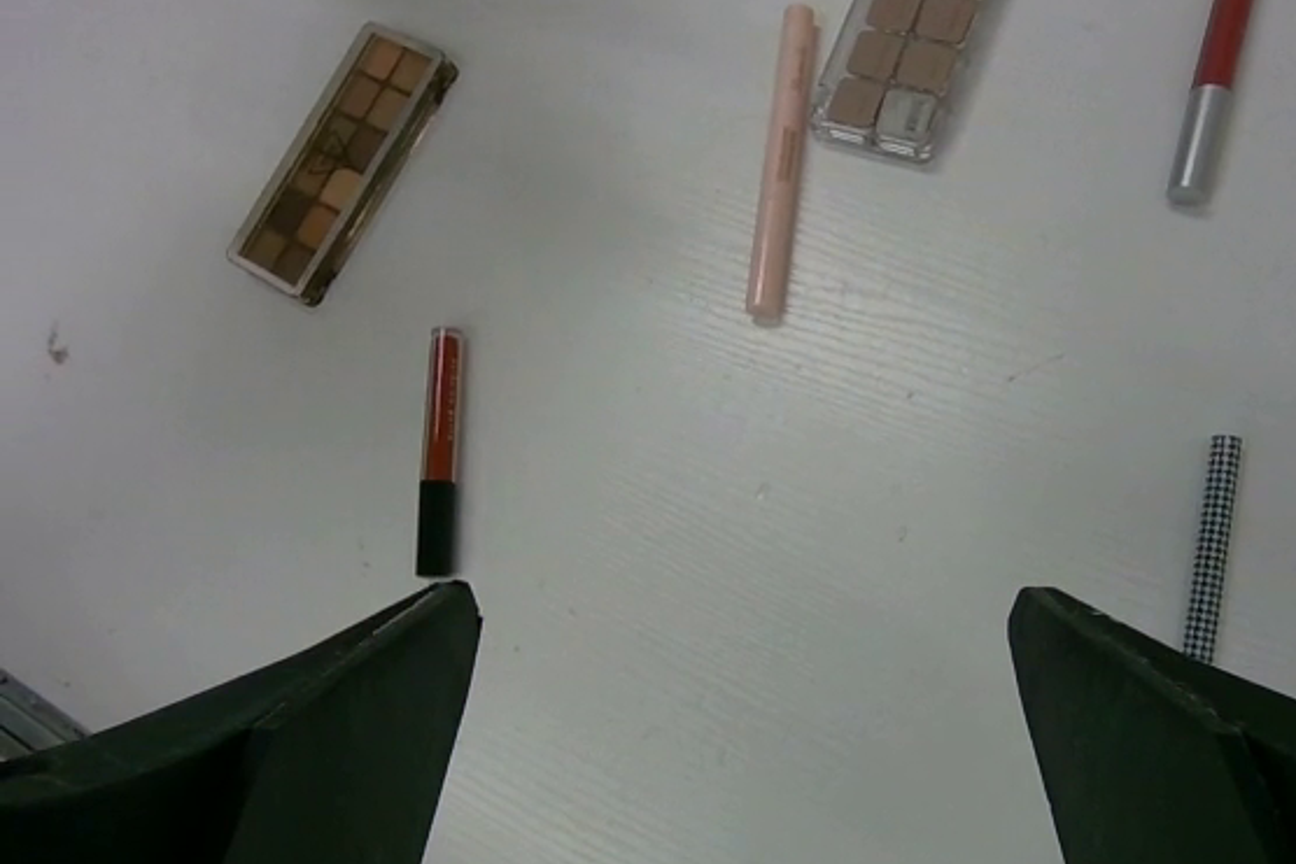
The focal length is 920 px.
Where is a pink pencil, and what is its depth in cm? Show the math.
Pixel: (782, 166)
Edges: (762, 325), (805, 6)
Size in pixels = √((805 - 762)² + (325 - 6)²) = 322 px
True size ≈ 13.3 cm
Depth = focal length × true size / size in pixels = 920 × 13.3 / 322 = 38.0 cm
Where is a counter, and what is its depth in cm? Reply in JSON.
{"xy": [700, 713], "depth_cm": 32.9}
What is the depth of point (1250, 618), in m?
0.290
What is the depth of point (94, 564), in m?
0.412
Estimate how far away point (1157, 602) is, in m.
0.298
